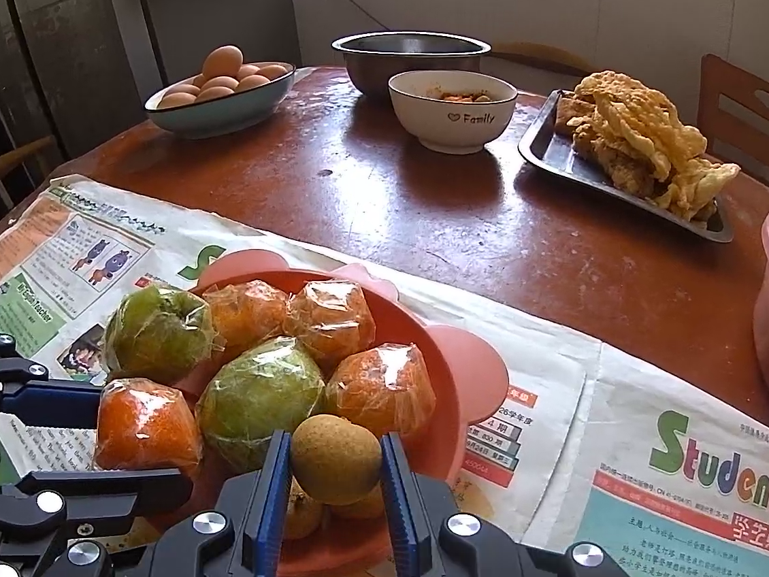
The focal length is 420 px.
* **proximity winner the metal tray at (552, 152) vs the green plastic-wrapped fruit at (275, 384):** The green plastic-wrapped fruit
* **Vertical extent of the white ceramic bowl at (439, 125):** 0.06 m
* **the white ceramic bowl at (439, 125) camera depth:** 0.30 m
